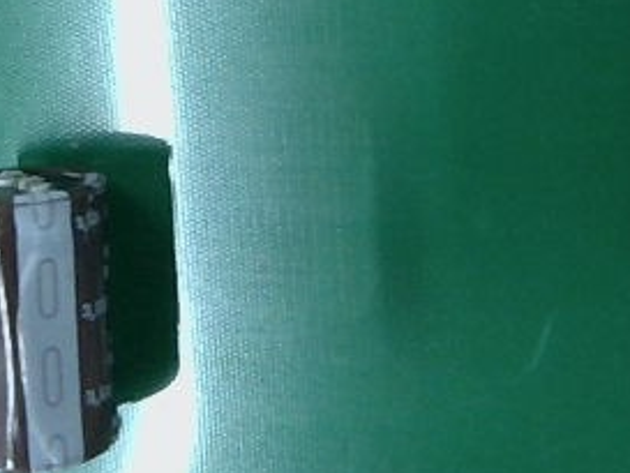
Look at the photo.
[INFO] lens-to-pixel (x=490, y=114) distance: 18.4 cm
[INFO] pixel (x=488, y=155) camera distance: 18.6 cm
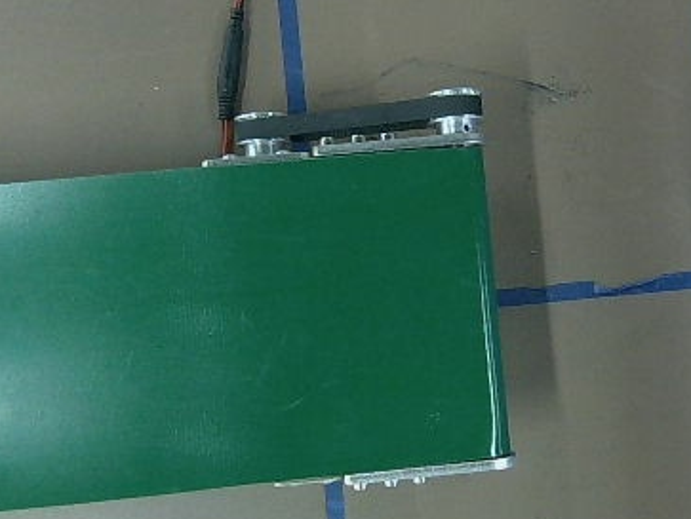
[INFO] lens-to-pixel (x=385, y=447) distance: 40.8 cm
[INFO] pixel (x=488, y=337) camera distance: 40.9 cm
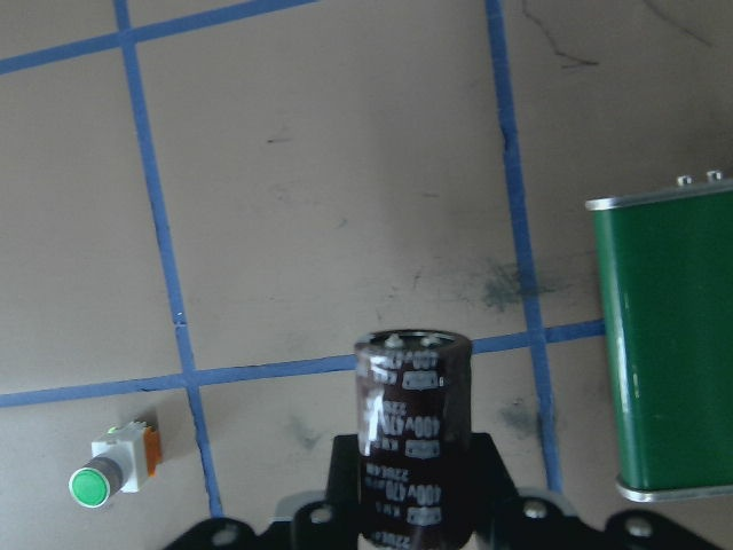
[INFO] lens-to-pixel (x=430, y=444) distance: 12.3 cm
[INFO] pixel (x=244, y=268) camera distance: 36.7 cm
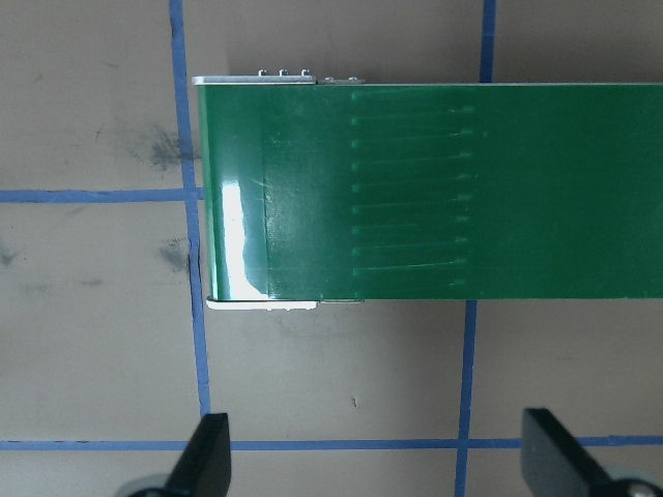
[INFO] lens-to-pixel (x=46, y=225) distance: 40.7 cm
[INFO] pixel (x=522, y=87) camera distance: 32.3 cm
